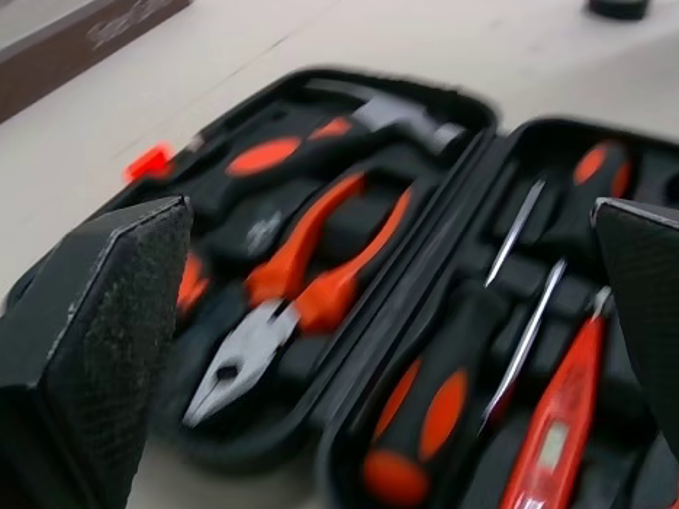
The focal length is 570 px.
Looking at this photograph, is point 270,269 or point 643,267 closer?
point 643,267

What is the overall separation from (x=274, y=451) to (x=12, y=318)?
134 mm

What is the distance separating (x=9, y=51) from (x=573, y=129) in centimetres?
36.4

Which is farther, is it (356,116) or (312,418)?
(356,116)

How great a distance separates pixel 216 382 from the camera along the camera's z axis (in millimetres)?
197

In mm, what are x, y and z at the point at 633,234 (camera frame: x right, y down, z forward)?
(45, -3, 85)

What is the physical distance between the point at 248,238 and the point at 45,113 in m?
0.242

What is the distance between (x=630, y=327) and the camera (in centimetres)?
8.5

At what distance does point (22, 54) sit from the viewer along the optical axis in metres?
0.389

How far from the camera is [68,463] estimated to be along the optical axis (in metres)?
0.062

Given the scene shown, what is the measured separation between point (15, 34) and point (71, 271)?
42.4cm

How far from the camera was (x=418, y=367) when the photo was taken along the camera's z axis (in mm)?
192

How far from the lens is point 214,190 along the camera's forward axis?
265mm

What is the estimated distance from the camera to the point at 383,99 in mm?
318

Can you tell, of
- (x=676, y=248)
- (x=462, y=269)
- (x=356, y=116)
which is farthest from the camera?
(x=356, y=116)

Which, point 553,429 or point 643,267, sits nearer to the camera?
point 643,267

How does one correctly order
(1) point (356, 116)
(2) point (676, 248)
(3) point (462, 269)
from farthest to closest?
(1) point (356, 116) → (3) point (462, 269) → (2) point (676, 248)

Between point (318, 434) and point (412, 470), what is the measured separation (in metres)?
0.035

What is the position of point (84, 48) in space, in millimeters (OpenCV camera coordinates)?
(-191, -155, 434)

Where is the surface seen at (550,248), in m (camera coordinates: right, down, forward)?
(0.085, -0.002, 0.226)

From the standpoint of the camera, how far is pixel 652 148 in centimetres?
26.2

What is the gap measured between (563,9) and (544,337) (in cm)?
35.4

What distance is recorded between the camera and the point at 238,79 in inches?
15.96
